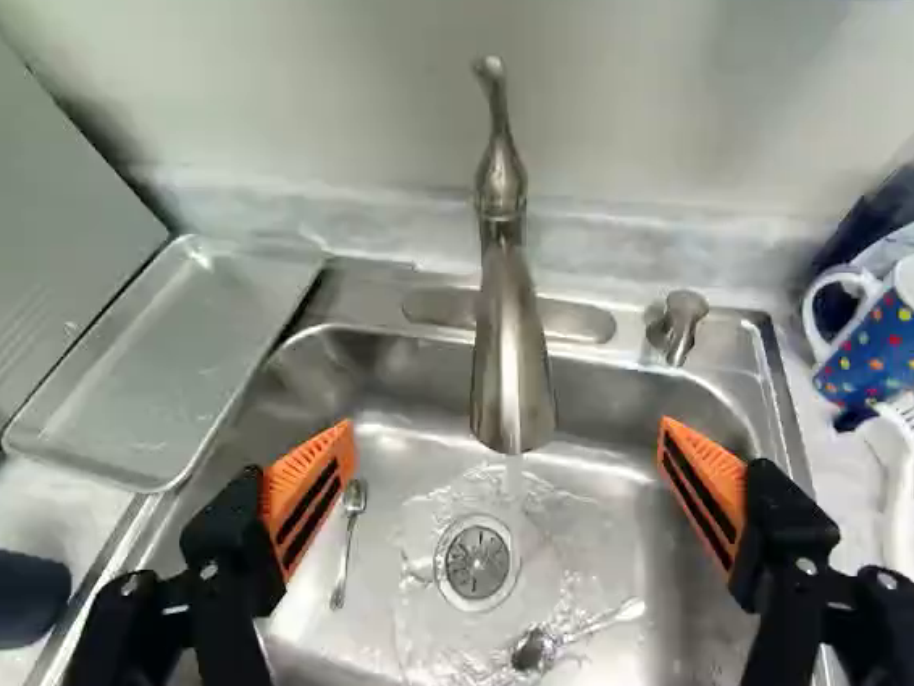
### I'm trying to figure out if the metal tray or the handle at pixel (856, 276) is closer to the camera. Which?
the handle

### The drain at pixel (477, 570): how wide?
around 10.4 centimetres

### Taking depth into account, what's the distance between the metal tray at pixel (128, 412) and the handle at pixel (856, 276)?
around 71.8 centimetres

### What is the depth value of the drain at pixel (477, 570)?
around 49.7 centimetres

